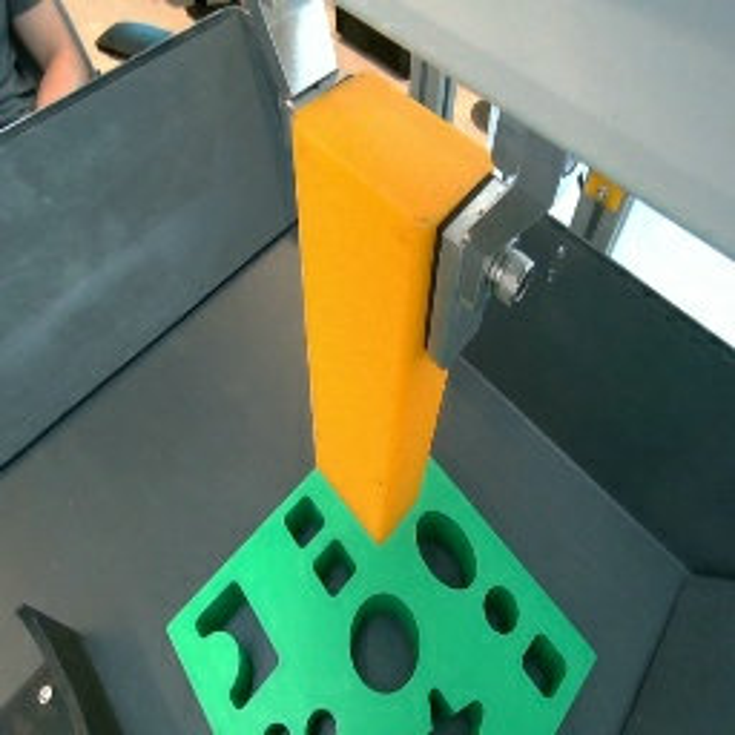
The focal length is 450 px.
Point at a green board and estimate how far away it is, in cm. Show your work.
Pixel: (314, 627)
Endpoints: (193, 598), (546, 598)
Size in pixels = 546 − 193 = 353 px
Actual size ≈ 27.3 cm
Depth = focal length × actual size / size in pixels = 450 × 27.3 / 353 = 34.8 cm
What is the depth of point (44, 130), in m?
0.467
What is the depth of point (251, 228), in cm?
57.4
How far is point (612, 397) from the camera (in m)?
0.394
